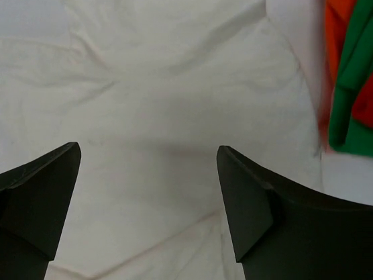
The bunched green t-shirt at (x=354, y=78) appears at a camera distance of 19.3 centimeters.
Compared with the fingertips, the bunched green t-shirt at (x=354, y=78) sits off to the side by 15.1 centimeters right.
